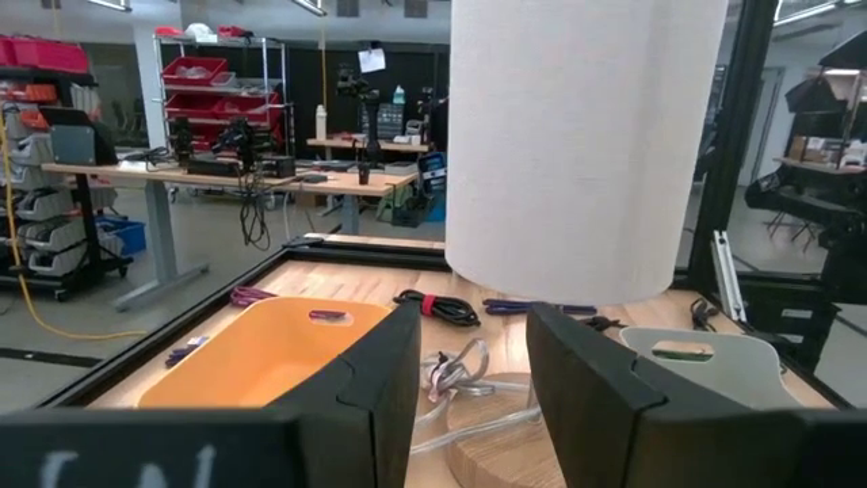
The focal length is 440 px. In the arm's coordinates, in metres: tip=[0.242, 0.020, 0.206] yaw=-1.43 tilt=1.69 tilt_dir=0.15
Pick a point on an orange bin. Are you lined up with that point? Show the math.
Orange bin: pixel (259, 344)
Spot straight below the gripper: below the picture
Offset right in the picture: about -0.178 m
Offset up in the picture: about 0.296 m
Picture right, in the arm's axes = (cos(yaw), sin(yaw)) = (cos(-1.43), sin(-1.43)) = (0.140, -0.990)
Picture up, in the arm's axes = (-sin(yaw), cos(yaw)) = (0.990, 0.140)
Move = offset right * picture right + offset up * picture up = -0.178 * (0.140, -0.990) + 0.296 * (0.990, 0.140) = (0.268, 0.218) m
New position = tip + move = (0.242, 0.020) + (0.268, 0.218) = (0.510, 0.238) m
Distance to move = sqrt(0.268^2 + 0.218^2) = 0.345 m
Lined up (within 0.02 m)? 0.345 >= 0.02, so no
